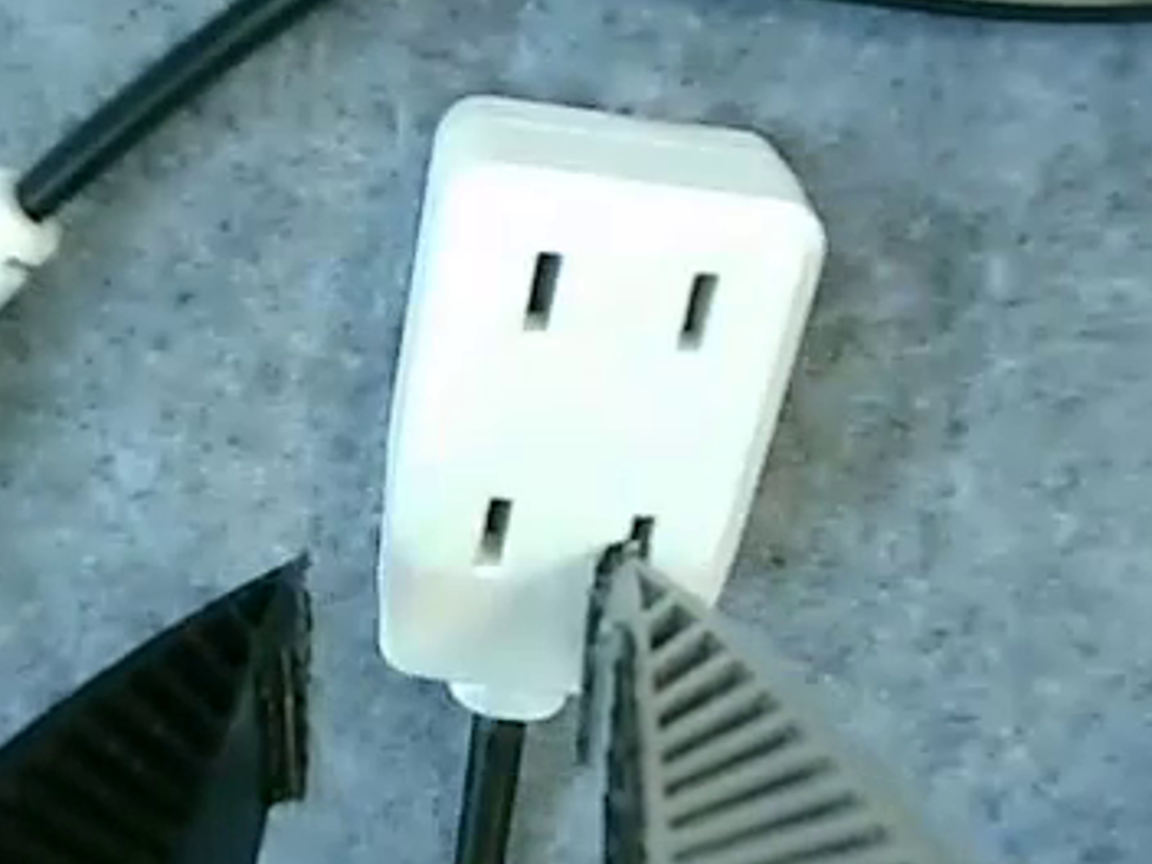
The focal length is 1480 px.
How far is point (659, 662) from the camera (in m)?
0.12
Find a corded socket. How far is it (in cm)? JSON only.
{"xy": [616, 270], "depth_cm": 13.5}
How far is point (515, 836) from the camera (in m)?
0.18
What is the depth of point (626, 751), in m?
0.11
